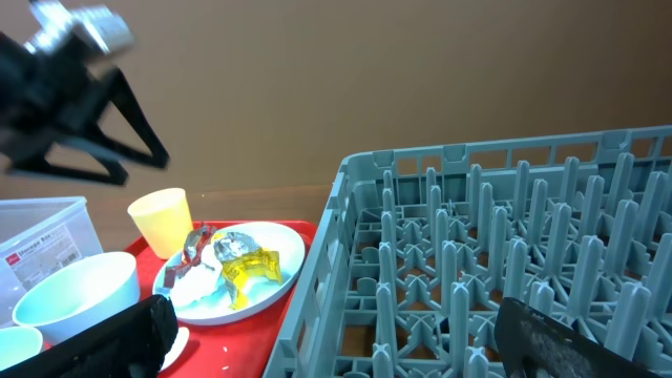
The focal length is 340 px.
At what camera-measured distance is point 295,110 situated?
60.9 cm

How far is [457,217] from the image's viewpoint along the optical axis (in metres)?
0.436

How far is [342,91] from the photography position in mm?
582

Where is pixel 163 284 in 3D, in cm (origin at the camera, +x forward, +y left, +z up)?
(40.2, 20.1, -11.4)

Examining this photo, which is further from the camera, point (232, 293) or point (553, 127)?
point (553, 127)

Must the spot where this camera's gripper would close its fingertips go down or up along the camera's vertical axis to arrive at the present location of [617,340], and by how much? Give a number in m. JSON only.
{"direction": "down", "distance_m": 0.067}

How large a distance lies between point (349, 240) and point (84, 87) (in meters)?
0.283

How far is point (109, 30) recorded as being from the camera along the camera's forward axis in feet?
0.851

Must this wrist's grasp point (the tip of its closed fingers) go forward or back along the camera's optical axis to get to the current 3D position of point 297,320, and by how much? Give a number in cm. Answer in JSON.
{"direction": "forward", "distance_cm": 12.1}

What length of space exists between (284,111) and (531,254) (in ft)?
1.457

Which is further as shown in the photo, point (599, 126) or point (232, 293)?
point (599, 126)

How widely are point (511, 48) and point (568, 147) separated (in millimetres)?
175

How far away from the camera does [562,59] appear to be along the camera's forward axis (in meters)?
0.509

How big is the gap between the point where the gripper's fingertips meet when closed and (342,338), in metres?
0.245

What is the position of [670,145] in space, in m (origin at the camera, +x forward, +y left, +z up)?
(0.422, -0.422, 0.053)

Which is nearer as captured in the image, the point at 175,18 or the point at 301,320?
the point at 301,320

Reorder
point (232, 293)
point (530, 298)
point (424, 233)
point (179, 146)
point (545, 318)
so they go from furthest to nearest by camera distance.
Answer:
point (179, 146) > point (424, 233) > point (232, 293) > point (530, 298) > point (545, 318)

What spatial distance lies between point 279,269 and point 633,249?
36.3 centimetres

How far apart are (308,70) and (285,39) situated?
62 millimetres

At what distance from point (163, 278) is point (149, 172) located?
1.256 feet

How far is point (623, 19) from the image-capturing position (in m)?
0.476

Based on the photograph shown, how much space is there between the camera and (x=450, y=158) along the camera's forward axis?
0.455 m

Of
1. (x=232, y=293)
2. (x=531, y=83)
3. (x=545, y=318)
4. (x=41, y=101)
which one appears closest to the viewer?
(x=545, y=318)

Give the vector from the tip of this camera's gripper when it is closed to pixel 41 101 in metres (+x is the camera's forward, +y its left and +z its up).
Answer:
(0.098, 0.167, 0.084)

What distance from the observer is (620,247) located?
0.318m

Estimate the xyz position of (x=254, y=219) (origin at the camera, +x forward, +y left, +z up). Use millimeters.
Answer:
(568, 130, -54)

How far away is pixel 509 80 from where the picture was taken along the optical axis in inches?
20.97
